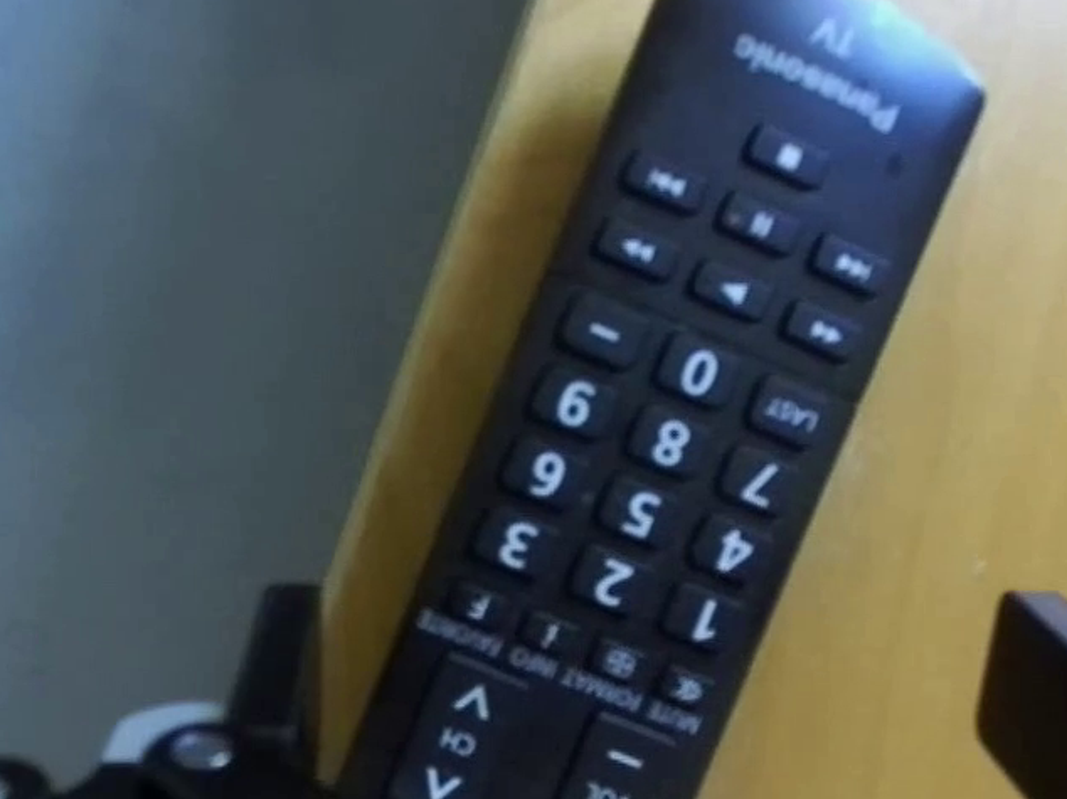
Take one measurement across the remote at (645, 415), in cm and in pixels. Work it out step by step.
Physical span: about 4.8 cm
Endpoints: (512, 360), (822, 488)
Apparent span = sqrt((822 - 512)^2 + (488 - 360)^2) = 335 px
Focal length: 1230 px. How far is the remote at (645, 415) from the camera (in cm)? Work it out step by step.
Distance from the camera = focal length * physical span / apparent span = 1230 * 4.8 / 335 = 17.6 cm
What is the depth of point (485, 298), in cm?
19.4
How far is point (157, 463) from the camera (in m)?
0.419
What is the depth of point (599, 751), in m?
0.173
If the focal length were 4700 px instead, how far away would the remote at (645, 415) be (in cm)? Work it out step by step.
Distance from the camera = focal length * physical span / apparent span = 4700 * 4.8 / 335 = 67.3 cm
